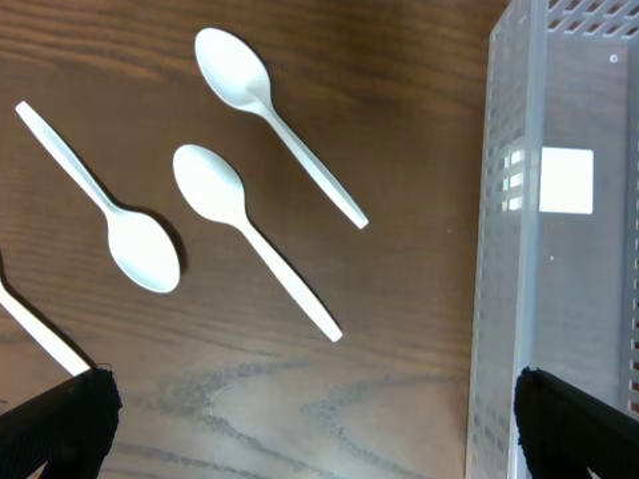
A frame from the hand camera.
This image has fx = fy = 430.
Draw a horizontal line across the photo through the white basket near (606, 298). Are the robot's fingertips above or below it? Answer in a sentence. The robot's fingertips appear below the white basket near (606, 298) in the photo.
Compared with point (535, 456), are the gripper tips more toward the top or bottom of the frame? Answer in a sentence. The gripper tips are nearer the top of the frame than point (535, 456).
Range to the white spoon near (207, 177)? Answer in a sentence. That's 29.4 cm.
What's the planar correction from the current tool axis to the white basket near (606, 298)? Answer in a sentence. Move the gripper 20.5 cm to the right and 9.5 cm down.
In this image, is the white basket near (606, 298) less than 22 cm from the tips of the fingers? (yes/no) No.
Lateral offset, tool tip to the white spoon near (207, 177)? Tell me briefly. 7.1 cm to the left.
